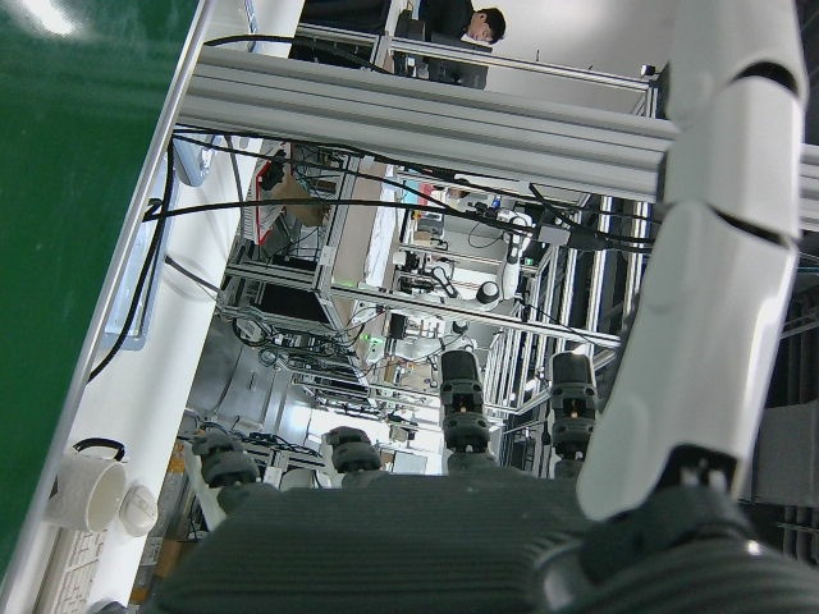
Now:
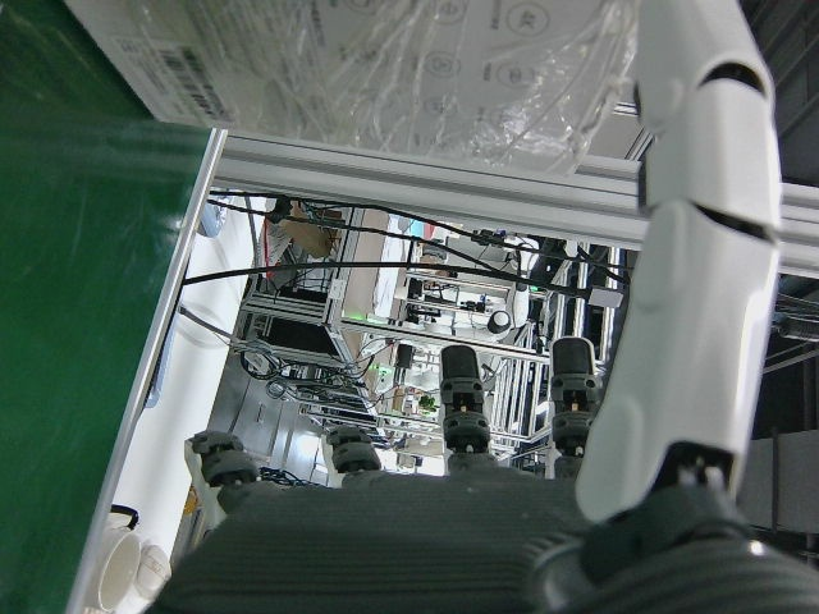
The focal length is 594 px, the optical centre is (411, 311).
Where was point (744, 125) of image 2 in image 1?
moved
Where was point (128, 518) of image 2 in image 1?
[114, 451]
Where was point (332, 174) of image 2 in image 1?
[298, 113]
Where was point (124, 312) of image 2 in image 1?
[93, 204]
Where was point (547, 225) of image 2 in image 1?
[496, 164]
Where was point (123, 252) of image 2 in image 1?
[91, 150]
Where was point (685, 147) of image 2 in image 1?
moved
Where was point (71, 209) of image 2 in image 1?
[43, 100]
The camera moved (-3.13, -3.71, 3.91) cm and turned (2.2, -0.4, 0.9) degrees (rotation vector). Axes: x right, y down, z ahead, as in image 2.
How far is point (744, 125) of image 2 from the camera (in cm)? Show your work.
Match in image 1: it moved, so can't triangulate
Estimated depth: about 8.4 cm
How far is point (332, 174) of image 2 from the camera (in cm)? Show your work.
Match in image 1: (298, 113)
Lens distortion: small
Without the rotation = (298, 113) rotated by (-2.2, 0.4, -0.9) degrees = (301, 140)
Parallax in y = 140 - 174 = -34 px
Pixels from centre = 140 - 311 = -171 px
Depth = (focal length * move down - pixels from centre * move ahead) / parallax = (594 * (-3.71) - (-171) * 3.91) / (-34) = (-2203.74 - (-668.61)) / (-34) = -1535.13 / (-34) = 45.2 cm
